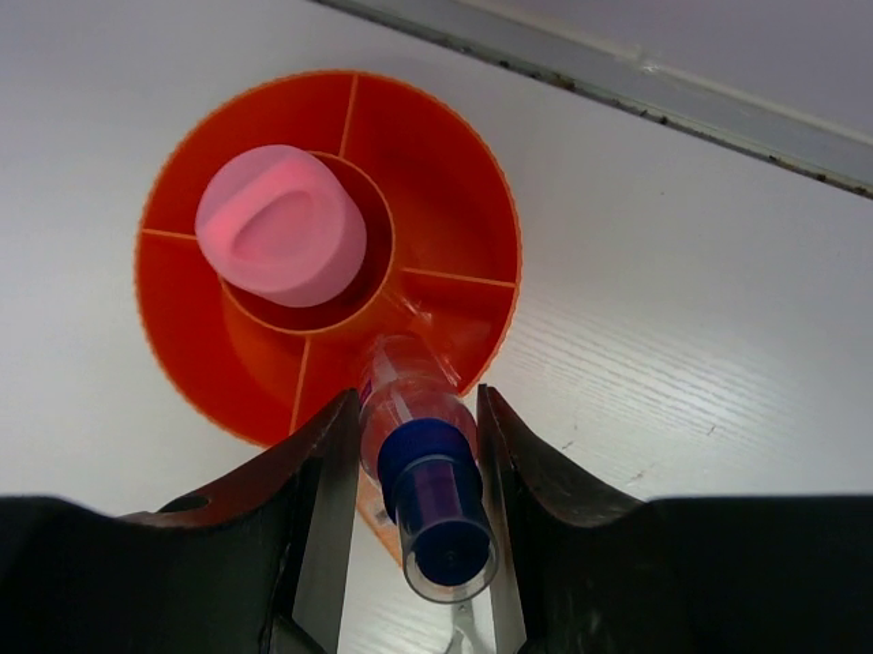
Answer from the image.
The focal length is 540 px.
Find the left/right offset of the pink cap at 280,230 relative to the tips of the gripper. 1.4 inches to the left.
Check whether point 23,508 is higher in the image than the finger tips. No.
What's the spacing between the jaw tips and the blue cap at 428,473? Around 1.7 inches, I'd say.
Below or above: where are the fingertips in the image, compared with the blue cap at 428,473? The fingertips appear above the blue cap at 428,473 in the image.
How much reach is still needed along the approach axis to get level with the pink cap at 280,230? It's 1.1 inches.
